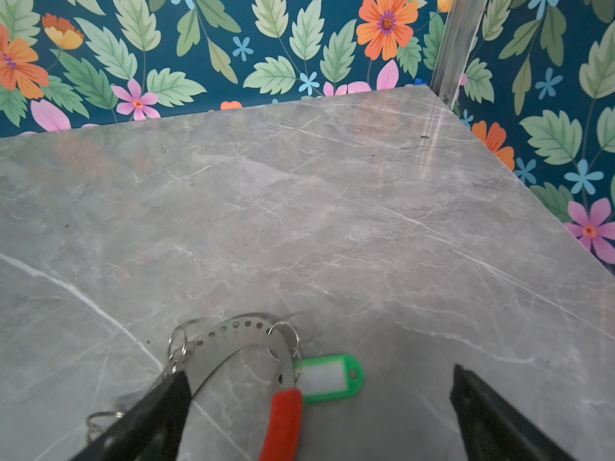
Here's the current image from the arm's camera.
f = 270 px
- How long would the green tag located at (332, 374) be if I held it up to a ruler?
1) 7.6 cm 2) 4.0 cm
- 2)
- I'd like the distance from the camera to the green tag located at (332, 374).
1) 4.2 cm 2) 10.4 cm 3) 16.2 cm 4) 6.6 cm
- 3)
